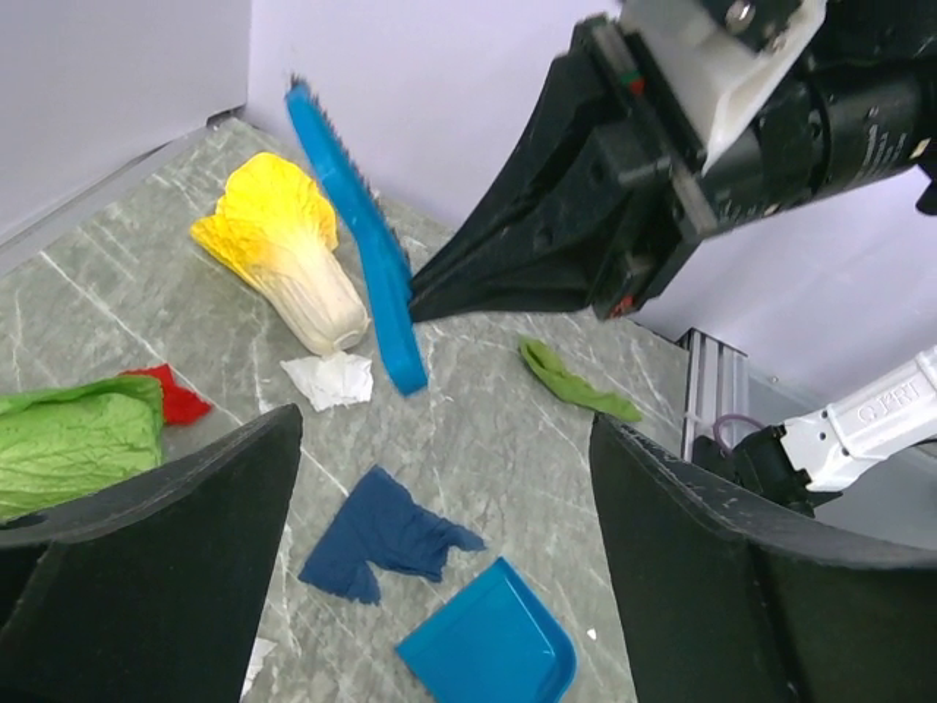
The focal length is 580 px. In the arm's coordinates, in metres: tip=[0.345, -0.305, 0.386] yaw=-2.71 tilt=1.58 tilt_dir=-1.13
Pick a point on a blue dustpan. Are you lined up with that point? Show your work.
Blue dustpan: pixel (492, 648)
Going straight down, the gripper lands at: (307, 686)
Gap right in the picture ~ 0.146 m
Gap up in the picture ~ 0.040 m
Picture right, in the arm's axes = (cos(yaw), sin(yaw)) = (cos(-2.71), sin(-2.71)) = (-0.908, -0.418)
Picture up, in the arm's axes = (-sin(yaw), cos(yaw)) = (0.418, -0.908)
Move = gap right * picture right + gap up * picture up = 0.146 * (-0.908, -0.418) + 0.040 * (0.418, -0.908) = (-0.116, -0.097) m
New position = tip + move = (0.345, -0.305) + (-0.116, -0.097) = (0.229, -0.402) m
Distance to move = sqrt((-0.116)**2 + (-0.097)**2) = 0.151 m
Lined up (within 0.02 m)? 0.151 >= 0.02, so no
